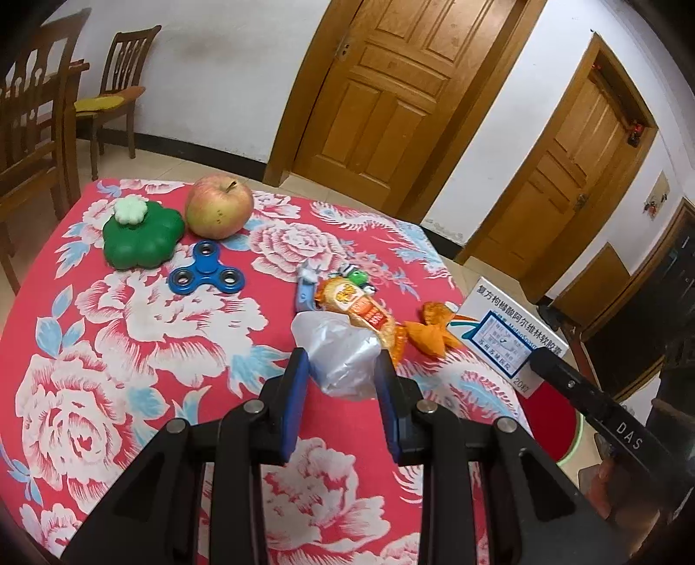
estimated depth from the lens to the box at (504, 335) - 6 inches.
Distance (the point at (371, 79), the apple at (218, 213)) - 61 inches.
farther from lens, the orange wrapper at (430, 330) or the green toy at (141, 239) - The orange wrapper.
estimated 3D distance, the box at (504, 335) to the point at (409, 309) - 6 inches.
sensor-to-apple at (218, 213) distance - 9 inches.
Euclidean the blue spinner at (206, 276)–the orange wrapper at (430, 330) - 9 inches.
